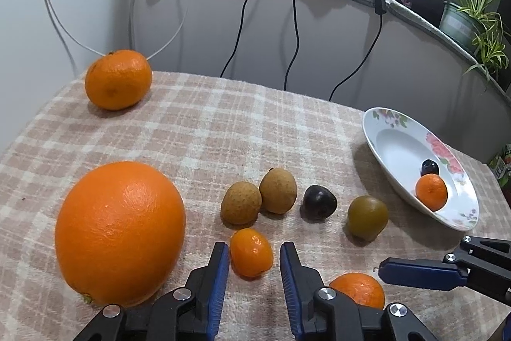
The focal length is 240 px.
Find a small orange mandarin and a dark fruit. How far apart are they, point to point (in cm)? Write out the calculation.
Small orange mandarin: pixel (249, 247), depth ≈ 12.6 cm
Dark fruit: pixel (320, 204), depth ≈ 15.8 cm
Gap across the image ≈ 5.2 cm
Depth gap = 15.8 − 12.6 = 3.2 cm
Total distance = √(gap across the image² + depth gap²) = √(5.2² + 3.2²) = 6.1 cm
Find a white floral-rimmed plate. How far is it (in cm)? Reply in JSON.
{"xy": [399, 143], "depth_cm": 25.4}
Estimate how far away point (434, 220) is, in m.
0.198
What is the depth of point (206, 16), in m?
0.348
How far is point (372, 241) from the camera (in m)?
0.167
